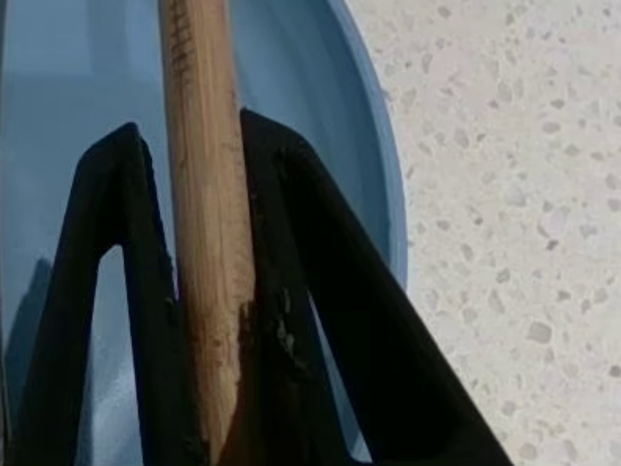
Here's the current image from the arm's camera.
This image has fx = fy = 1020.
Q1. Estimate how far the light-blue plate at (322,102) lies from the spot at (107,30) in the physical scene. Round it. Tell me briefly.
A1. Straight line: 2 inches.

Q2. Range to the light-blue plate at (322,102)? Round it. Tell me briefly.
A2. The light-blue plate at (322,102) sits about 8 inches away.

Q3. I'd like to know which is nearer the camera: the spot at (425,126) or the spot at (21,240). Tell me briefly.
A3. The closer one is the spot at (21,240).

